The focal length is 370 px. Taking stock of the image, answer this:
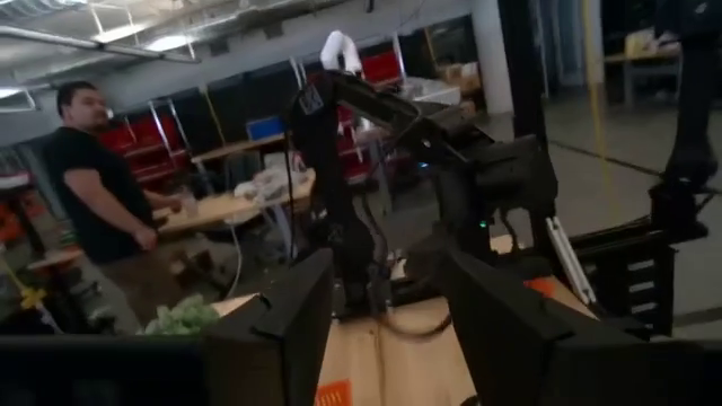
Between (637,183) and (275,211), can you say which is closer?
(275,211)

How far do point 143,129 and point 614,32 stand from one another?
587.2cm

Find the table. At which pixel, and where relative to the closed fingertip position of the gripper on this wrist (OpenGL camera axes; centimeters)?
(408,359), offset (6.1, -22.0, -45.8)

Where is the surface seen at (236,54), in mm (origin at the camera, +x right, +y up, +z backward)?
(-1591, 1901, -4554)

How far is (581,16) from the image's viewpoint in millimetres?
4601

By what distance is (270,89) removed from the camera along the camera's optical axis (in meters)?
4.356

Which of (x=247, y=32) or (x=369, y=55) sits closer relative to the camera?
(x=369, y=55)

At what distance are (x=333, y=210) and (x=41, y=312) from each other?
7.356ft

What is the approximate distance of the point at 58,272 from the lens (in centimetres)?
237.9

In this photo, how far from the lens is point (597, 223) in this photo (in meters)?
2.375

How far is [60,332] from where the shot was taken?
6.886 ft

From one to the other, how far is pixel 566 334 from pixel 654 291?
81.9 centimetres

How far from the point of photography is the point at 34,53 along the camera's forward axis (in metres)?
4.067

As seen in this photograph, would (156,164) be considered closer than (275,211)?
No

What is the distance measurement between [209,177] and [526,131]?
2947 millimetres

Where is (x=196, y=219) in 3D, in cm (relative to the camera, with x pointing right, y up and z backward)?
(-102.7, -8.1, -224.7)

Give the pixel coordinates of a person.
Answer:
[102,203]

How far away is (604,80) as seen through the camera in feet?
15.849

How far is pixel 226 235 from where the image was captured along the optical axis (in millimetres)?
3061
